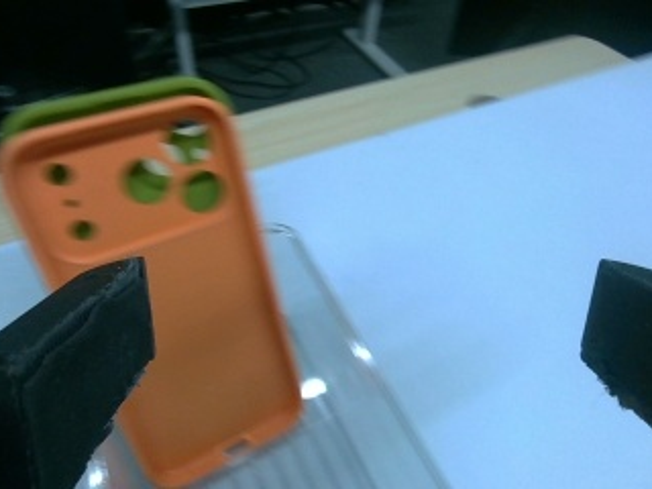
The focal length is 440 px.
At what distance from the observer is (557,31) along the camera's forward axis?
4.454ft

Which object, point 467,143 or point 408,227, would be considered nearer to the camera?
point 408,227

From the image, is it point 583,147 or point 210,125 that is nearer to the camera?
point 210,125

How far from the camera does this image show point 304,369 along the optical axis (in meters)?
0.239

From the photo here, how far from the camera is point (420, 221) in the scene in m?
0.315

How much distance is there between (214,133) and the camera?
16.5 cm

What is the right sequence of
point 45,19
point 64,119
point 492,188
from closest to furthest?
point 64,119 → point 492,188 → point 45,19

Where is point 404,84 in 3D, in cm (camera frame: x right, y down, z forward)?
(8.3, -17.0, 47.0)

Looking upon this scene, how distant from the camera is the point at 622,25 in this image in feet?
3.635

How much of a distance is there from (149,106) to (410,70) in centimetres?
184.3

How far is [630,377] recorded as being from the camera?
76 mm

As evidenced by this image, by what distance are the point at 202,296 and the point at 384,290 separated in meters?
0.129

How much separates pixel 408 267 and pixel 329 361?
0.085 m

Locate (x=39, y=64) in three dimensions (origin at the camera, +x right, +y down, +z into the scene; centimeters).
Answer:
(-86.2, -54.3, 132.6)

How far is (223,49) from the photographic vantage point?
1.801 metres

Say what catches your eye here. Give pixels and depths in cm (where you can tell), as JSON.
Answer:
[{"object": "orange phone case", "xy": [172, 306], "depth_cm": 17.6}, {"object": "green case", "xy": [111, 96]}, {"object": "clear ribbed tray", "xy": [355, 357]}]

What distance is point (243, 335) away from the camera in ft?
0.633

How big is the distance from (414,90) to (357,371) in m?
0.329
